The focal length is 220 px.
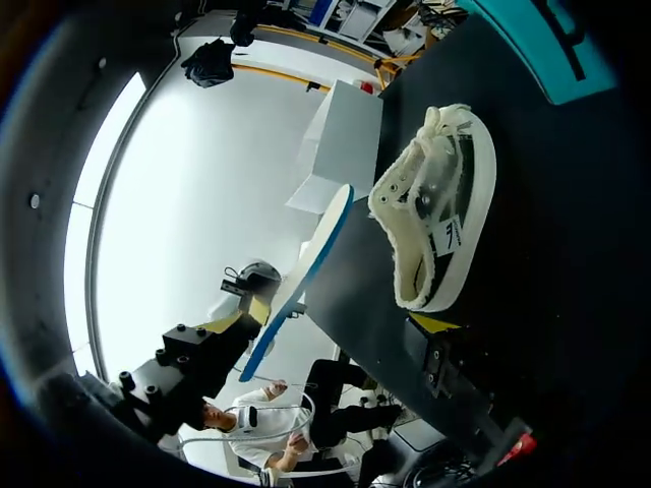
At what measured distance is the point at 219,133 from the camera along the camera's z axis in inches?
57.99

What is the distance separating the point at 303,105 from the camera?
172.2 cm

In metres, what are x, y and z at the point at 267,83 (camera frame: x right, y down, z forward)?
(-0.587, -1.553, 1.621)

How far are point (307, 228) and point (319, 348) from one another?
3.295ft

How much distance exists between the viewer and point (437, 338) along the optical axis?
7.5 cm

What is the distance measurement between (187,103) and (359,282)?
2.168m

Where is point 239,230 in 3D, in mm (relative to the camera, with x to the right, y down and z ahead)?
(-647, -87, 1495)

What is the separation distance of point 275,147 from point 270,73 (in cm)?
65.2

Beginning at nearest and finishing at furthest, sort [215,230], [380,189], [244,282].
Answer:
1. [380,189]
2. [244,282]
3. [215,230]

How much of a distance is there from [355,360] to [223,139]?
5.906ft

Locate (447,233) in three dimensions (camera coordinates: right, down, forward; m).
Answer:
(0.114, -0.008, 0.180)

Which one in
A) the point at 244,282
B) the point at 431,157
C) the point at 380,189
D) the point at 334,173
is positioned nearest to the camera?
the point at 431,157

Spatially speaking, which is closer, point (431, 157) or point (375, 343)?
point (431, 157)

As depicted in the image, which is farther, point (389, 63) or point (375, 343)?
point (389, 63)

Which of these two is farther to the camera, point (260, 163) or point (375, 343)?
point (260, 163)

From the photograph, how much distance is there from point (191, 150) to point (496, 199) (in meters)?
1.911

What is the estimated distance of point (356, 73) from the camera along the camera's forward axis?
1652mm

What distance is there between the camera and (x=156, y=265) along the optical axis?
1.239 m

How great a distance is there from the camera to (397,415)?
0.886 metres

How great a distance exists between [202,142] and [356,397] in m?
2.446

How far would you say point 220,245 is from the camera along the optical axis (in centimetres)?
143.8

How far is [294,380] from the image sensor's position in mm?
1553

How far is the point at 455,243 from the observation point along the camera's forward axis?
182 mm
